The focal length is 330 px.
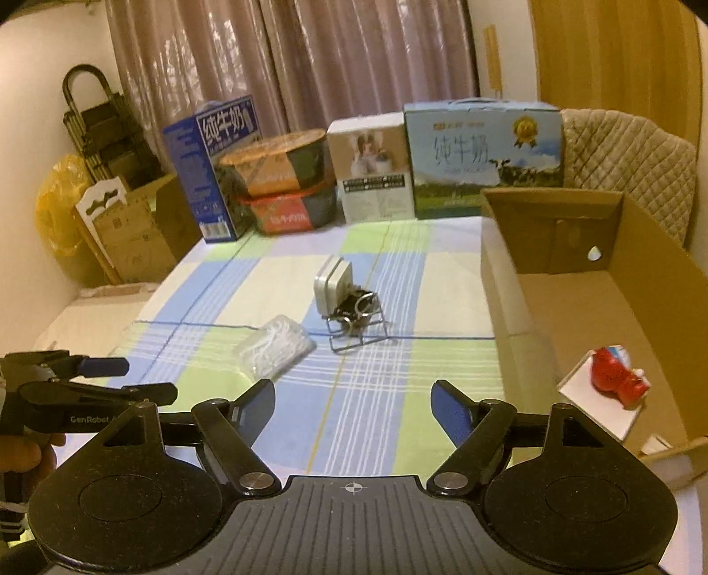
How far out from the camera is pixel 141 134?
154.5 centimetres

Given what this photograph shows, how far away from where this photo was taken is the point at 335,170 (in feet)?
1.803

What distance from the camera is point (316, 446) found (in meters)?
0.298

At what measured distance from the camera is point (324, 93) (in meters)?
1.269

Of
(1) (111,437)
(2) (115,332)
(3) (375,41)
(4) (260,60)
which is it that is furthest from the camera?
(4) (260,60)

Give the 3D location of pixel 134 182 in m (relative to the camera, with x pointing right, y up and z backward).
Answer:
(-1.246, 0.716, -1.517)

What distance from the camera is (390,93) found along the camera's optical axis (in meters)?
1.236

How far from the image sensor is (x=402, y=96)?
122.4 centimetres

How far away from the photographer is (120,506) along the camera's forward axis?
0.133 ft

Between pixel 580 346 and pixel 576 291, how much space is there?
10.0 centimetres

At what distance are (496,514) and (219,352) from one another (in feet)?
1.409

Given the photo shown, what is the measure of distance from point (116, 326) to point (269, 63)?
1305 millimetres

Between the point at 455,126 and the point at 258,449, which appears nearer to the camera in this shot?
the point at 258,449

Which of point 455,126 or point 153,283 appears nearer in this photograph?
point 455,126

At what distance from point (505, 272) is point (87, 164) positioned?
6.256ft

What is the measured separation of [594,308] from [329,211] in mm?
482

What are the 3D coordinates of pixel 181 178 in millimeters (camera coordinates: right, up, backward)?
(-344, 259, -576)

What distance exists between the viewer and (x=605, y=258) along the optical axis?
1.221ft

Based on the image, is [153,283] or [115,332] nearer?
[115,332]

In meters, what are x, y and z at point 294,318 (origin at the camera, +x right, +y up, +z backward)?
(-0.077, -0.016, -0.447)

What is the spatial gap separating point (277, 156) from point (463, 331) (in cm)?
39.8

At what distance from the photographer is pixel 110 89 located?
1.291 m

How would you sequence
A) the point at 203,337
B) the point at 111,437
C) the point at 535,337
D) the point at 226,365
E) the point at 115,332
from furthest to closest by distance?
the point at 115,332 > the point at 203,337 > the point at 226,365 > the point at 535,337 > the point at 111,437
